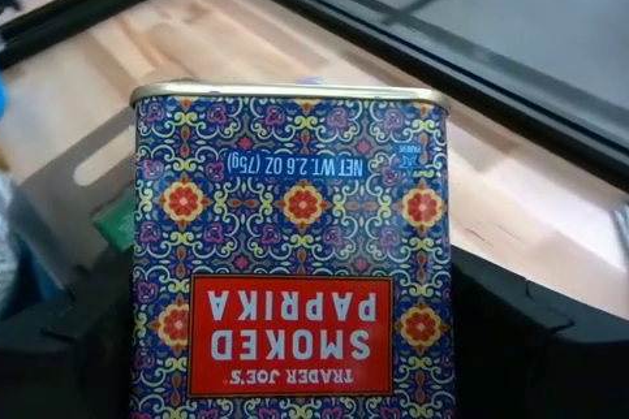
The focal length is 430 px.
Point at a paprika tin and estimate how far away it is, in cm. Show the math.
Position in the image: (291, 256)
Endpoints: (134, 250), (449, 250)
Span in the image = 449 − 134 = 315 px
Actual span ≈ 5.9 cm
Depth = focal length × actual span / span in the image = 430 × 5.9 / 315 = 8.1 cm
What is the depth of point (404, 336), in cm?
7.8
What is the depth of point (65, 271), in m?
0.248
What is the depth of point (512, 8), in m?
1.769
